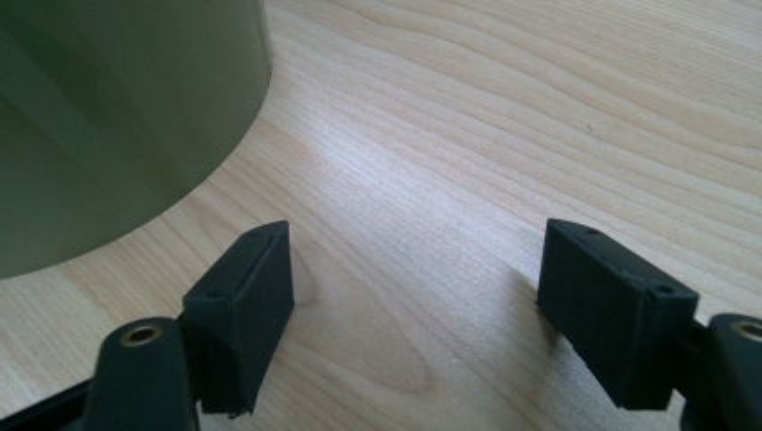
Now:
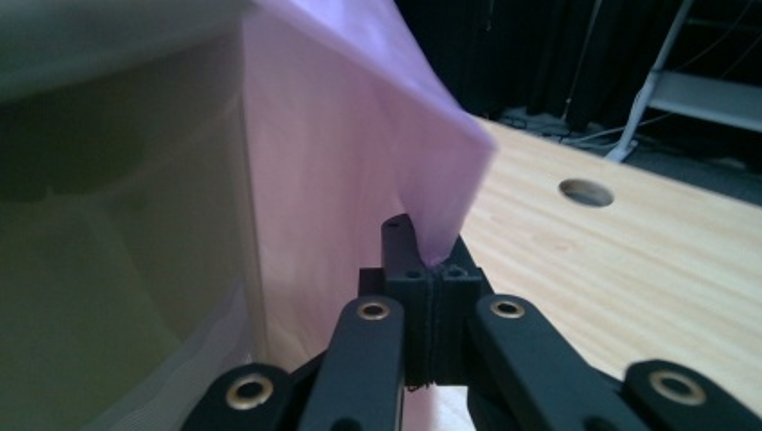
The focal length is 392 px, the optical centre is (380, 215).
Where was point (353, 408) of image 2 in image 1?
on the gripper
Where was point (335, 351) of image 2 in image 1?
on the gripper
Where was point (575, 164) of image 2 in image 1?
out of view
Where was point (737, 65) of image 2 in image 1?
out of view
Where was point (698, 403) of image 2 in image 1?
on the gripper
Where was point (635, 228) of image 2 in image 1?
out of view
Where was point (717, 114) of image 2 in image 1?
out of view
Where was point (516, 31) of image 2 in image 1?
out of view
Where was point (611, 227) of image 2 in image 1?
out of view
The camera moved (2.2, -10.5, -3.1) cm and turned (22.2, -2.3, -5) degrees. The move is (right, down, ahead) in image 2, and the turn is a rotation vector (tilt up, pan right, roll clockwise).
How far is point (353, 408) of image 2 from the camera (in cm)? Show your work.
In image 1: it moves with the camera, so can't triangulate
Estimated depth ~ 4.8 cm
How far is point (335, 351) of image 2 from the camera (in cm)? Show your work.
In image 1: it moves with the camera, so can't triangulate
Estimated depth ~ 5.8 cm
